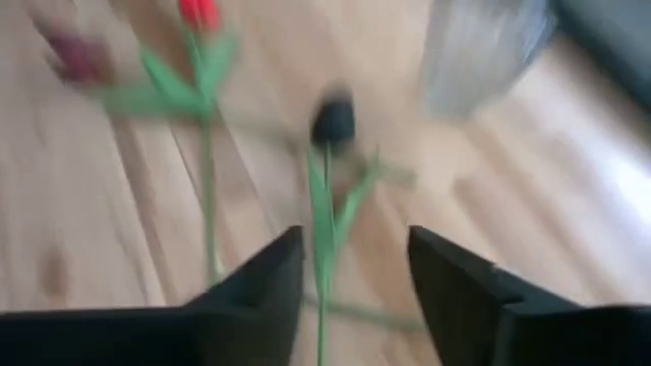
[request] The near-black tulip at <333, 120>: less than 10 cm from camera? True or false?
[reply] False.
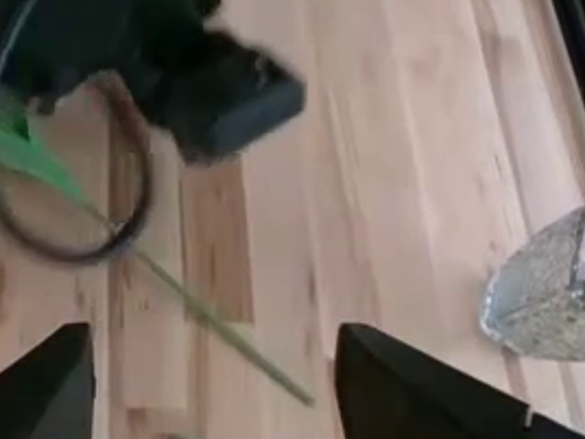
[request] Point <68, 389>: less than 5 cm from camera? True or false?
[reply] False.
